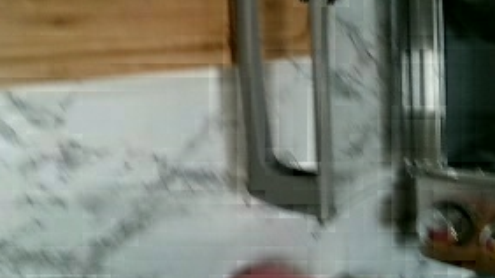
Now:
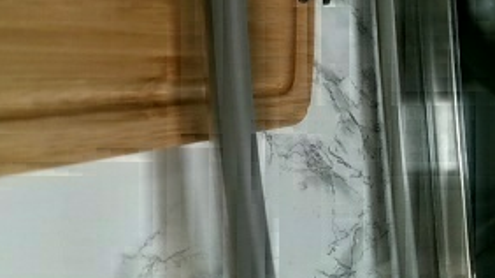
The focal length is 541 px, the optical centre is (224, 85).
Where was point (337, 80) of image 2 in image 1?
[358, 30]
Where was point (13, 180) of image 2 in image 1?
[160, 79]
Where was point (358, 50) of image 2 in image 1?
[377, 8]
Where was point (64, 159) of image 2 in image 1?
[181, 69]
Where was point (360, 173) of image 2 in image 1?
[374, 92]
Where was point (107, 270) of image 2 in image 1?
[203, 126]
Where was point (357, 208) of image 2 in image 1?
[370, 114]
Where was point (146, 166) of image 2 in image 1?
[223, 77]
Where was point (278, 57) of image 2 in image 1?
[301, 18]
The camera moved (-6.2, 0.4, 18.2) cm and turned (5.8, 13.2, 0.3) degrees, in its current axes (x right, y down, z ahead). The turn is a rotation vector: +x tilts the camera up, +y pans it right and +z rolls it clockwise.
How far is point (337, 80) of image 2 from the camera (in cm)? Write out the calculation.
In image 1: (358, 30)
Lens distortion: small
Without the rotation = (358, 30) rotated by (-5.8, -13.2, -0.3) degrees = (230, 86)
Parallax in x = 230 − 337 = -107 px
Pixels from centre = 230 − 224 = 6 px
Depth = (focal length × move right − pixels from centre × move ahead) ÷ parallax = (541 × (-6.2) − 6 × 18.2) ÷ (-107) = (-3354.2 − 109.2) ÷ (-107) = -3463.4 ÷ (-107) = 32.4 cm
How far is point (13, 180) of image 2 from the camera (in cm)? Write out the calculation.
In image 1: (160, 79)
Lens distortion: small
Without the rotation = (160, 79) rotated by (-5.8, -13.2, -0.3) degrees = (27, 136)
Parallax in y = 136 − 180 = -44 px
Pixels from centre = 136 − 85 = 51 px
Depth = (focal length × move down − pixels from centre × move ahead) ÷ parallax = (541 × 0.4 − 51 × 18.2) ÷ (-44) = (216.4 − 928.2) ÷ (-44) = -711.8 ÷ (-44) = 16.2 cm
